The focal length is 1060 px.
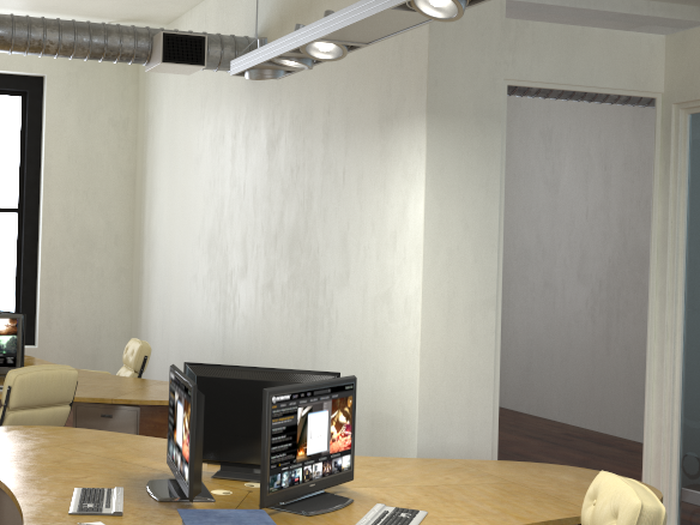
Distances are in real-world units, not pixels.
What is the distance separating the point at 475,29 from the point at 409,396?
7.70 ft

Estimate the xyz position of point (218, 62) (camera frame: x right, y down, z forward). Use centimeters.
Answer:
(-113, -173, 914)

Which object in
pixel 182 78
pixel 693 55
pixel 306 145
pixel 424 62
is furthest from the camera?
pixel 182 78

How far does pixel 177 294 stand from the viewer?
1126 cm

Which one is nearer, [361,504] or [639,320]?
[361,504]

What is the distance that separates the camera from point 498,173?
7016 mm

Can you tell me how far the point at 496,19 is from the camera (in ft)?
22.9

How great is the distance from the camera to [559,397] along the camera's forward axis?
43.2 ft

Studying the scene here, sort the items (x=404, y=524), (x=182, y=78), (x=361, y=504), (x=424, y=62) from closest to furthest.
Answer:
(x=404, y=524) → (x=361, y=504) → (x=424, y=62) → (x=182, y=78)

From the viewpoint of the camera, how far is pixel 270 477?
4.54 meters

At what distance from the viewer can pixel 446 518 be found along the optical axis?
4.78 m

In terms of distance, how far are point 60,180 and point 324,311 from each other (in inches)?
226

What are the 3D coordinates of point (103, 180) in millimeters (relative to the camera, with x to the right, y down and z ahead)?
(-3013, -1010, 12775)

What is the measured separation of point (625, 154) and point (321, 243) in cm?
537

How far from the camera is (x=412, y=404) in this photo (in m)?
6.84

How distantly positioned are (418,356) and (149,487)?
7.75 ft

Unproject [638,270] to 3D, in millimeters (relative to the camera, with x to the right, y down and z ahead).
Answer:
(3010, 79, 12068)

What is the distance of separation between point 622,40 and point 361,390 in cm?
290

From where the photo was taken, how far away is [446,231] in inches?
270

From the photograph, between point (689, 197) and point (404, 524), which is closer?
point (404, 524)

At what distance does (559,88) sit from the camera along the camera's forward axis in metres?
7.23

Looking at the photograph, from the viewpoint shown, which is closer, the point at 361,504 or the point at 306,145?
the point at 361,504

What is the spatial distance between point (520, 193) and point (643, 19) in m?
3.31
